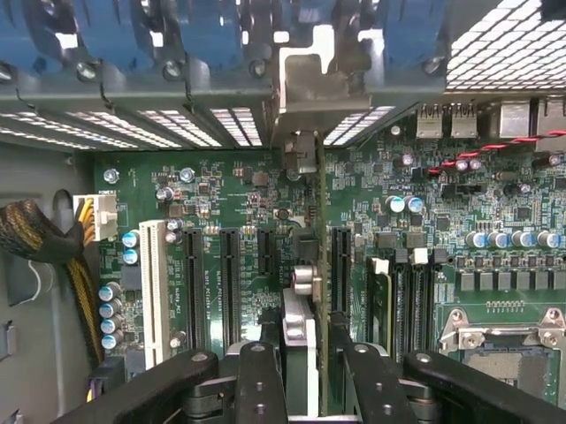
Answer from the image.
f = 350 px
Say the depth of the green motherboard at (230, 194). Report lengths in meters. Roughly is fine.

0.19m

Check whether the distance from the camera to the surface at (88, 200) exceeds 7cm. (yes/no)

yes

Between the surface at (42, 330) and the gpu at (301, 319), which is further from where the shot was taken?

the surface at (42, 330)

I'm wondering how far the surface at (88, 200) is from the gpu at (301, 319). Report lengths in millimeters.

117mm

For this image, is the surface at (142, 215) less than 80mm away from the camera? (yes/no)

no

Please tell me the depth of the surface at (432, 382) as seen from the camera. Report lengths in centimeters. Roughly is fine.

10cm

